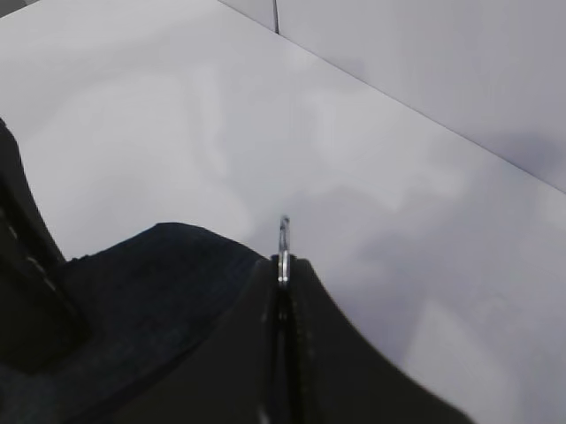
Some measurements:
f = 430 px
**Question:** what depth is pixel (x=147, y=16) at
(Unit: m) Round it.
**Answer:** It's about 0.56 m away.

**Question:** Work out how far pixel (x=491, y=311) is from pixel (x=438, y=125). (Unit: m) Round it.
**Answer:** It's about 0.18 m.

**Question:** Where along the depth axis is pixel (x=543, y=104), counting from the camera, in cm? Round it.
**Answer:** Pixel (x=543, y=104) sits about 33 cm away.

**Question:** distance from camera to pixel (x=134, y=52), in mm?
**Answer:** 516 mm from the camera.

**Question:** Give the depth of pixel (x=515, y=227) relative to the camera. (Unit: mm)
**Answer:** Estimated at 345 mm.

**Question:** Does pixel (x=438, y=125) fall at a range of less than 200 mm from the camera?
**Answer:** Nope

